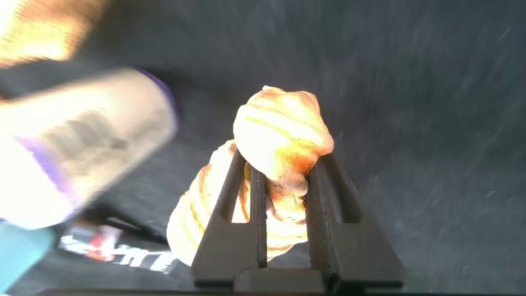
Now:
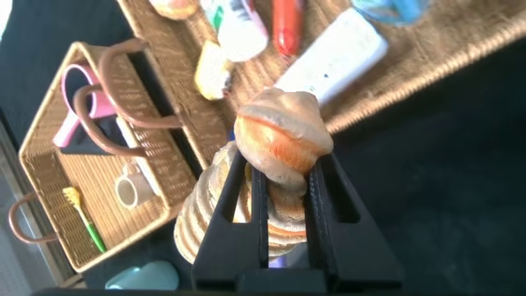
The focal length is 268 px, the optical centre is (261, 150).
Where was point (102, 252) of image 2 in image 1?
out of view
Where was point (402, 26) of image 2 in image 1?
out of view
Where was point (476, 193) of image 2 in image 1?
[364, 14]
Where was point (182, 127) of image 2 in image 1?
out of view
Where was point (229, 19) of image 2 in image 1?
out of view
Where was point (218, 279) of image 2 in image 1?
on the gripper
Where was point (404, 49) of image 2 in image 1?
out of view
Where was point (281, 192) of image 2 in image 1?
moved
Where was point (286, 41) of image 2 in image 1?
out of view
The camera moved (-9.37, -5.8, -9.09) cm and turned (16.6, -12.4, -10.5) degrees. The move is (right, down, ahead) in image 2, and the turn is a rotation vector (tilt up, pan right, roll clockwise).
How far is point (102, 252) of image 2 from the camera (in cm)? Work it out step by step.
Match in image 1: out of view, so can't triangulate
Depth: about 60.6 cm
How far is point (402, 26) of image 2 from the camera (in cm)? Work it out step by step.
Match in image 1: out of view, so can't triangulate
Depth: about 24.1 cm
